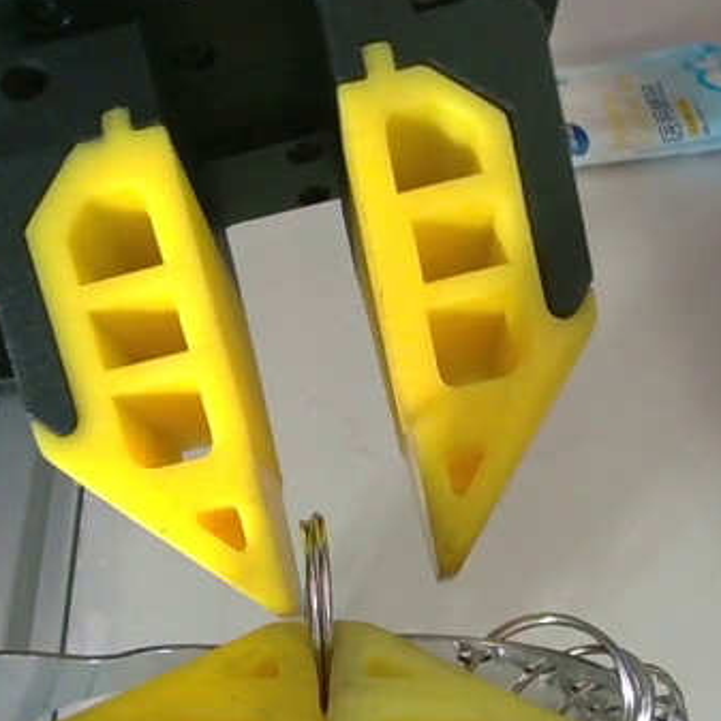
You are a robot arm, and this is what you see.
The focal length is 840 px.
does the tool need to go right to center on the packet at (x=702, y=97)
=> yes
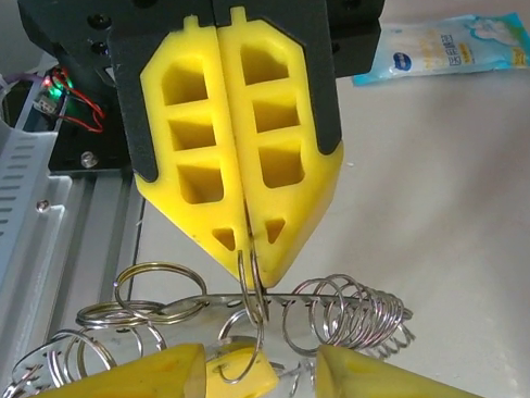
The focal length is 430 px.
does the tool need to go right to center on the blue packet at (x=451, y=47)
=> yes
